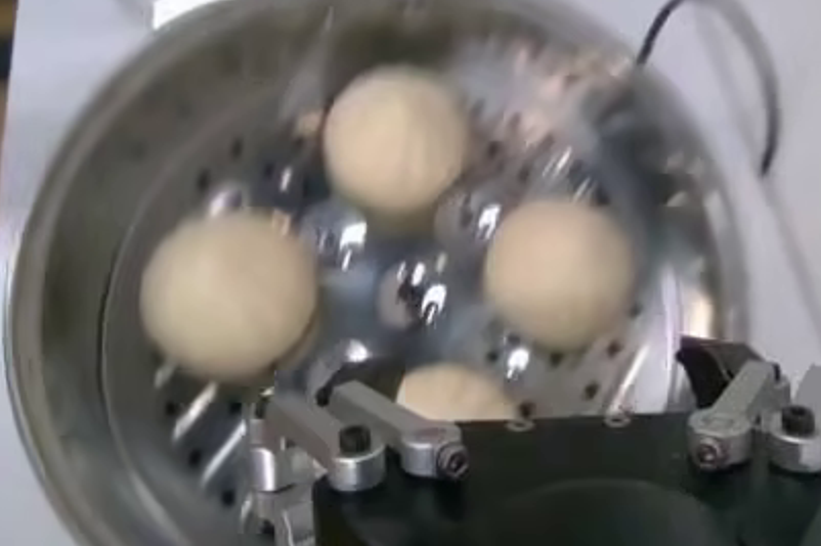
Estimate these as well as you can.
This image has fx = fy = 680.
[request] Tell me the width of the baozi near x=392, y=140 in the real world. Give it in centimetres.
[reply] Just about 7.1 centimetres.
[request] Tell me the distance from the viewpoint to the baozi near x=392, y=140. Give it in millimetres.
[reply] Maybe 331 millimetres.
